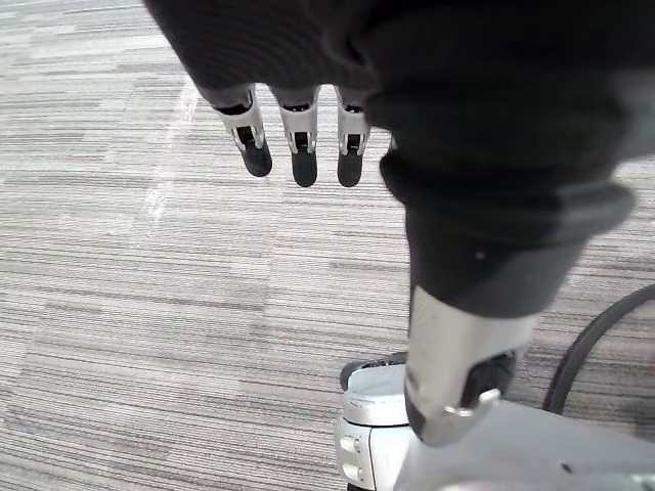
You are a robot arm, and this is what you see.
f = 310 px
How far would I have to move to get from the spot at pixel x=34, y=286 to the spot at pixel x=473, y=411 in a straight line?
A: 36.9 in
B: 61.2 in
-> A: 36.9 in
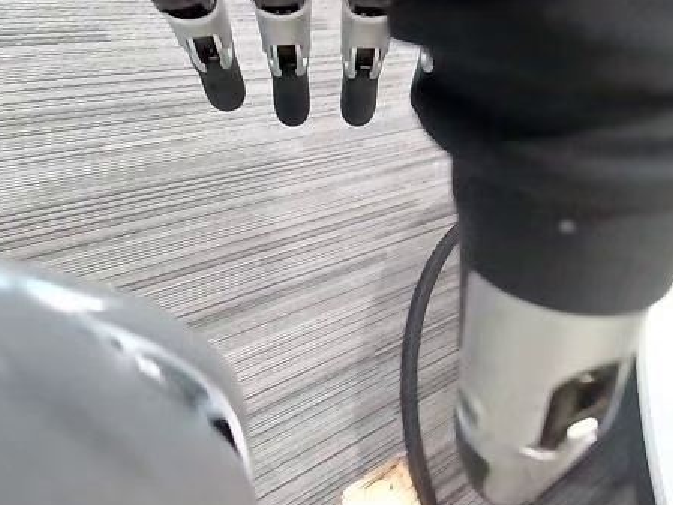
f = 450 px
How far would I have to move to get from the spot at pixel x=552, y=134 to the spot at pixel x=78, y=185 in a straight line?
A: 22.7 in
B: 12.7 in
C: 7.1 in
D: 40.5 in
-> A: 22.7 in
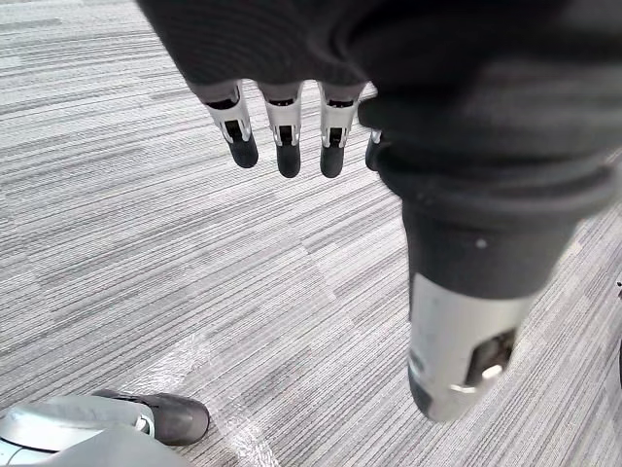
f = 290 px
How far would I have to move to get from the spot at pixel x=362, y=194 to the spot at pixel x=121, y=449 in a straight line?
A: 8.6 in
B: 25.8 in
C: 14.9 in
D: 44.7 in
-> B: 25.8 in
